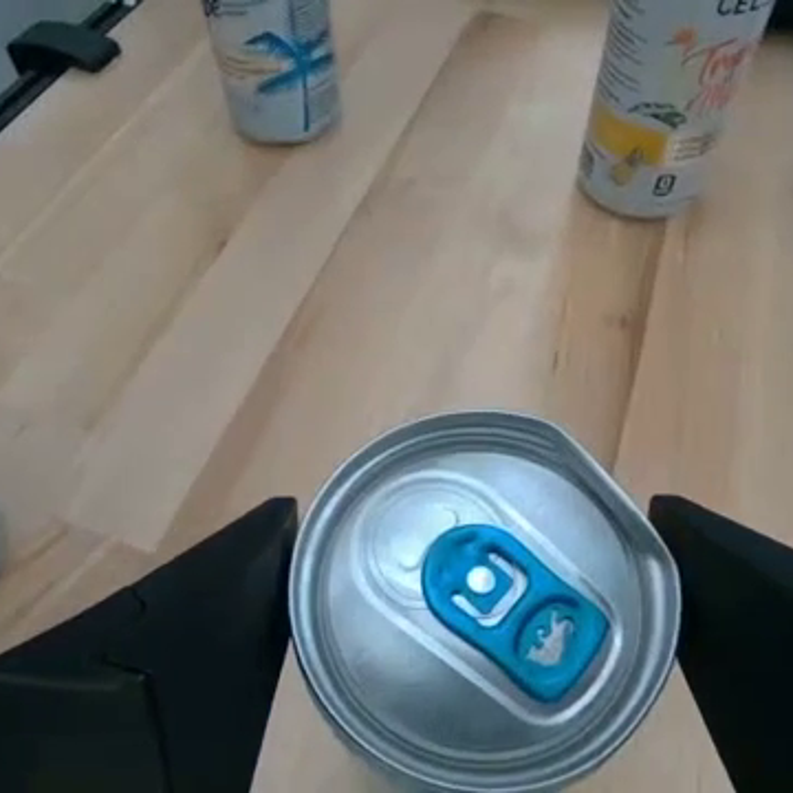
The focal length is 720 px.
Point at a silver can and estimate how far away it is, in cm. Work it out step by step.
Pixel: (487, 582)
Edges: (291, 601), (677, 601)
Apparent size = 677 − 291 = 386 px
Actual size ≈ 4.9 cm
Distance = focal length × actual size ÷ apparent size = 720 × 4.9 ÷ 386 = 9.1 cm
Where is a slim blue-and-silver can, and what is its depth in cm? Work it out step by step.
Pixel: (272, 34)
Edges: (220, 75), (334, 62)
Apparent size = √((334 − 220)² + (75 − 62)²) = 115 px
Actual size ≈ 5.3 cm
Distance = focal length × actual size ÷ apparent size = 720 × 5.3 ÷ 115 = 33.2 cm
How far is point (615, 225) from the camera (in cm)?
32.6
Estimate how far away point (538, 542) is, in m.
0.096
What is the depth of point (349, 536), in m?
0.097
